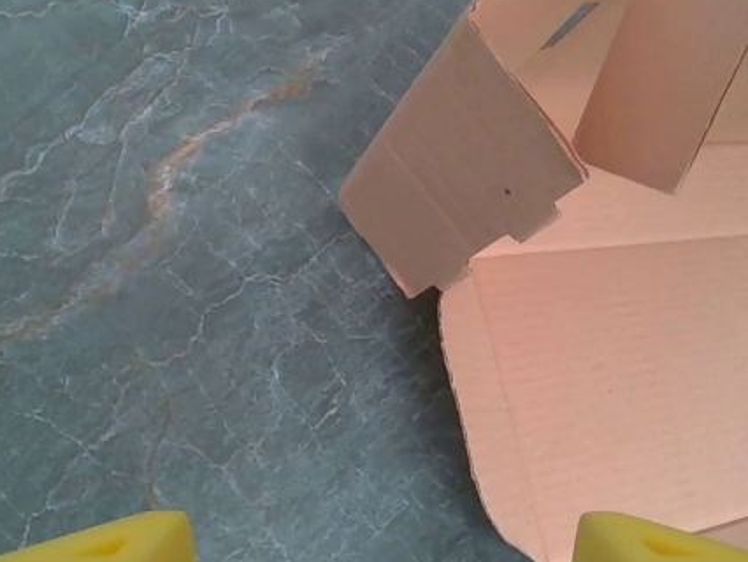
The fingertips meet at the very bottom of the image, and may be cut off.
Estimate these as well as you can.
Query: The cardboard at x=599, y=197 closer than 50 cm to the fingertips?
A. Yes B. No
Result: A
